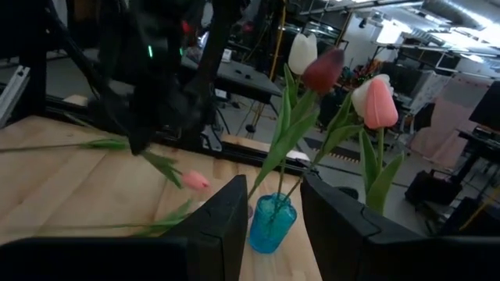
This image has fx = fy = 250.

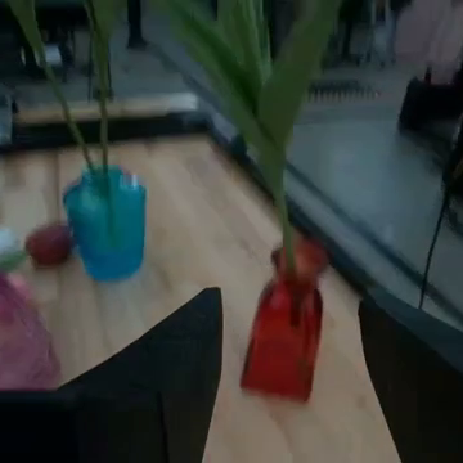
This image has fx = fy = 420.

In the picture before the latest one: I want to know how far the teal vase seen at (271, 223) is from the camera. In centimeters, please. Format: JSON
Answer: {"result_cm": 40.5}
